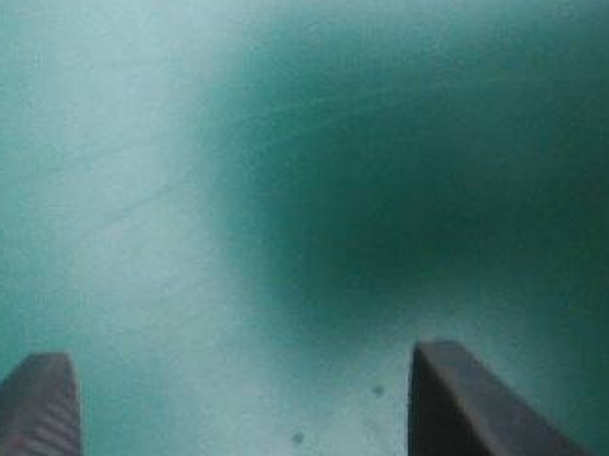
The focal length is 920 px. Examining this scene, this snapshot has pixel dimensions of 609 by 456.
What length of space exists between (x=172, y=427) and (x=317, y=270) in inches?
2.64

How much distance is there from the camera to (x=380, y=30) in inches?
12.43

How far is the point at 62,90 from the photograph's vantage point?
0.287 metres

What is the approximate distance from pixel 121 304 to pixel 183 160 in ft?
0.163

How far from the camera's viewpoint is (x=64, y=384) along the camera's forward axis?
0.110 meters

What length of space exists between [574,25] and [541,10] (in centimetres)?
1.3

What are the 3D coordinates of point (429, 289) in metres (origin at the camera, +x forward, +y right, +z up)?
(0.310, 0.041, -0.020)

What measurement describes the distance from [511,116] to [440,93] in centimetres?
2.6

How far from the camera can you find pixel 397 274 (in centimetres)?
30.8

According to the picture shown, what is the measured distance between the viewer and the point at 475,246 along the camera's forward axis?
316 mm

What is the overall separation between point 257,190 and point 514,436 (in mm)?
211

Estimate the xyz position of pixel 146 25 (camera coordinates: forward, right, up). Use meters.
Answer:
(0.296, -0.052, 0.067)

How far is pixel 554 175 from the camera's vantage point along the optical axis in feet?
1.069

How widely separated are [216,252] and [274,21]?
0.081 metres

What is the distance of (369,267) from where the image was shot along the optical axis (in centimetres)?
30.6

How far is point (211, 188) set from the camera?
0.295m

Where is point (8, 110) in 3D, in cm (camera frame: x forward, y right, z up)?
(28.2, -9.3, 3.7)

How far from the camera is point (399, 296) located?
1.007 ft
